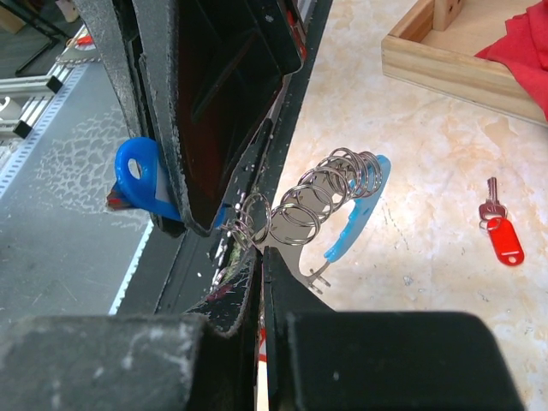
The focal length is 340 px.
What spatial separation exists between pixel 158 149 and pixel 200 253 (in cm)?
32.5

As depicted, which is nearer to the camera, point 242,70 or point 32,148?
point 242,70

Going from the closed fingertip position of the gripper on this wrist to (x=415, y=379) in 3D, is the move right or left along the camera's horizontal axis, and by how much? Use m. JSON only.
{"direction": "right", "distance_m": 0.017}

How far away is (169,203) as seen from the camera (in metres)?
0.101

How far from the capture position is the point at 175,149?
9.9 centimetres

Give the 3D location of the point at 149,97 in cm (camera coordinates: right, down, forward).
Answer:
(-3.7, -3.3, 10.0)

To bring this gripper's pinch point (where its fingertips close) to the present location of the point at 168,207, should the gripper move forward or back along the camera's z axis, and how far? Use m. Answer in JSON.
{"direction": "back", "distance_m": 0.049}

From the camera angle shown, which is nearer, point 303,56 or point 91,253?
point 303,56

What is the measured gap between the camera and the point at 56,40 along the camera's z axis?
266.6cm

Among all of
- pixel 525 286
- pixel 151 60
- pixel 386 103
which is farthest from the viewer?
pixel 386 103

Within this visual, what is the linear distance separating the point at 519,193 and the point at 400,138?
13.8cm

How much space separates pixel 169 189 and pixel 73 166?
1.830 feet

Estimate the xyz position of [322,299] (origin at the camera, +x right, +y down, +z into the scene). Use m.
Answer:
(0.050, 0.094, 0.345)

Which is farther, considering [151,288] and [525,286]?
[151,288]

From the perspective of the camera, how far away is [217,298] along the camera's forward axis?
87 millimetres

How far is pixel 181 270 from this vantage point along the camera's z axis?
1.340ft

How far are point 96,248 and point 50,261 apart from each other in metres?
0.080

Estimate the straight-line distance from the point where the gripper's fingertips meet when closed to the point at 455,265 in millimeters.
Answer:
251

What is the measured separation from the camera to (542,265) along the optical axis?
29.9 centimetres

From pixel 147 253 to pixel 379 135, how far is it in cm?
33.0

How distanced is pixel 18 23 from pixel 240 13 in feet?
13.259

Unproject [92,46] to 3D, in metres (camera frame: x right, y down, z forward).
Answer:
(-0.397, -0.355, 0.729)

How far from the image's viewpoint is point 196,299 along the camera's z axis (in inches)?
15.20

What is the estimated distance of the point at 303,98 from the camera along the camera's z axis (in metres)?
0.489

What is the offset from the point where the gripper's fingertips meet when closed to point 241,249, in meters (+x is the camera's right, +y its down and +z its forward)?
(-0.034, 0.028, 0.243)

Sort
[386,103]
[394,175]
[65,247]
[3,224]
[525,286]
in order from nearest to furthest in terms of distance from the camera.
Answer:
[525,286]
[394,175]
[386,103]
[65,247]
[3,224]

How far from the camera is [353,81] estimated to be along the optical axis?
0.472 m
